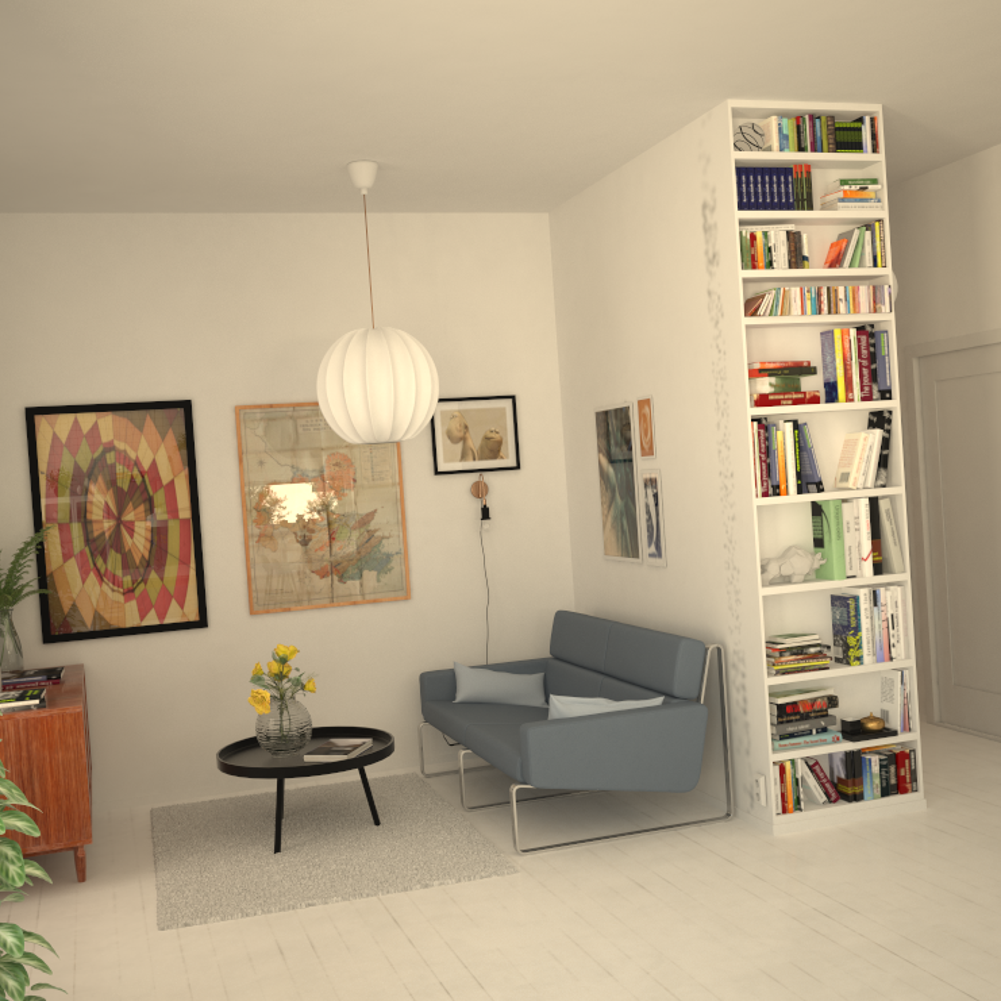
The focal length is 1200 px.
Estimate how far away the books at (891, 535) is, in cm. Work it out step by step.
Opposite edges: (884, 496), (896, 573)
True size ~ 32.6 cm
Apparent size = sqrt((896 - 884)**2 + (573 - 496)**2) = 78 px
Distance = focal length * true size / apparent size = 1200 * 32.6 / 78 = 501.5 cm
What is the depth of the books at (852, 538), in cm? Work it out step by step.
Opposite edges: (851, 499), (851, 577)
True size ~ 32.4 cm
Apparent size = 577 - 499 = 78 px
Distance = focal length * true size / apparent size = 1200 * 32.4 / 78 = 498.5 cm
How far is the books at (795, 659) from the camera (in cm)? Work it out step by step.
Opposite edges: (767, 661), (831, 658)
True size ~ 25.9 cm
Apparent size = sqrt((831 - 767)**2 + (661 - 658)**2) = 64 px
Distance = focal length * true size / apparent size = 1200 * 25.9 / 64 = 485.6 cm
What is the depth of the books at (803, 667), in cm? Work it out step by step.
Opposite edges: (767, 669), (831, 661)
True size ~ 26.2 cm
Apparent size = sqrt((831 - 767)**2 + (669 - 661)**2) = 64 px
Distance = focal length * true size / apparent size = 1200 * 26.2 / 64 = 491.2 cm
